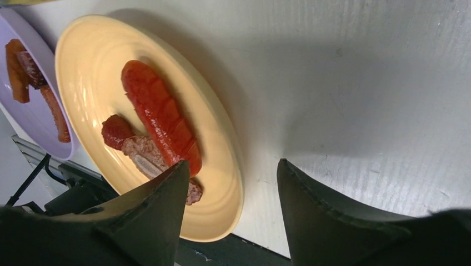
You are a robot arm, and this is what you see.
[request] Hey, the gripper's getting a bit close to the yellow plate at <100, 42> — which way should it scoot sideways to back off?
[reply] right
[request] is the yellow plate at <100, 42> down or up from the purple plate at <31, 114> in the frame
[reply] up
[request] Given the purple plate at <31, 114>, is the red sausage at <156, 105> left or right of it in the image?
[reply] right
